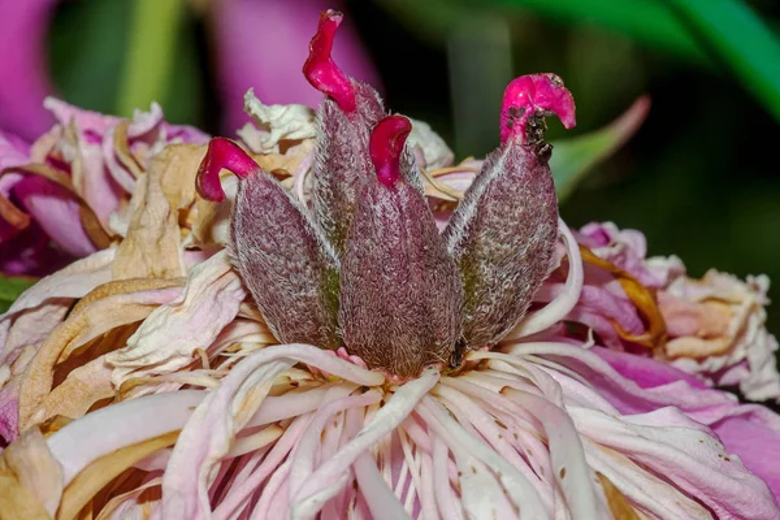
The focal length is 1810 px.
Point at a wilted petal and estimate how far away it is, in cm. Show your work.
Position in the image: (87, 329)
Opposite edges: (20, 394), (180, 280)
Size in the image = √((180 - 20)² + (394 - 280)²) = 196 px
Real size ≈ 2.0 cm
Depth = focal length · real size / size in the image = 1810 · 2.0 / 196 = 18.5 cm
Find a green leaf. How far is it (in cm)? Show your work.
Position in the image: (593, 148)
Opposite edges: (554, 178), (649, 103)
Size in the image = √((649 - 554)² + (178 - 103)²) = 121 px
Real size ≈ 1.5 cm
Depth = focal length · real size / size in the image = 1810 · 1.5 / 121 = 22.4 cm
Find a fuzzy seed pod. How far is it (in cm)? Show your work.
Position in the image: (397, 269)
Opposite edges: (386, 118), (407, 376)
Size in the image = √((407 - 386)² + (376 - 118)²) = 259 px
Real size ≈ 2.5 cm
Depth = focal length · real size / size in the image = 1810 · 2.5 / 259 = 17.5 cm
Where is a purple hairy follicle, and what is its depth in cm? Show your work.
Position in the image: (508, 215)
Opposite edges: (480, 345), (542, 74)
Size in the image = √((542 - 480)² + (345 - 74)²) = 278 px
Real size ≈ 2.7 cm
Depth = focal length · real size / size in the image = 1810 · 2.7 / 278 = 17.6 cm
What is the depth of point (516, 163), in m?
0.18
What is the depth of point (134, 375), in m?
0.18
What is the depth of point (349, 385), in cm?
17.9
